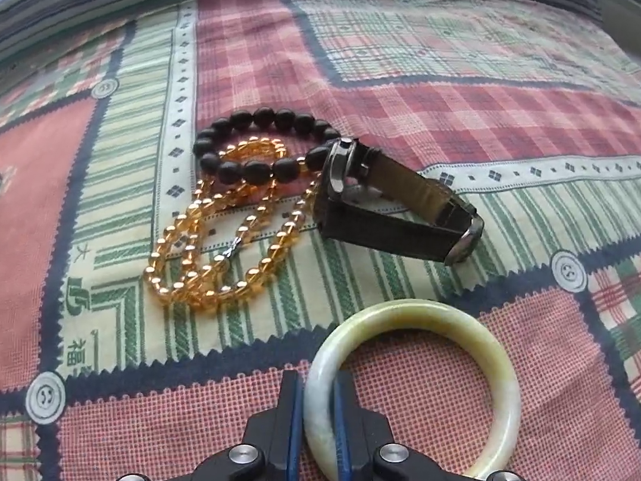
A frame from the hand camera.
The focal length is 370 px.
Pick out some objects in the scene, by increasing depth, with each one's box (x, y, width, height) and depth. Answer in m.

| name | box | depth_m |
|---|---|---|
| gold bead bracelet | [144, 136, 177, 174] | 0.143 |
| black leather wristwatch | [314, 138, 170, 128] | 0.151 |
| black bead bracelet | [193, 107, 147, 78] | 0.171 |

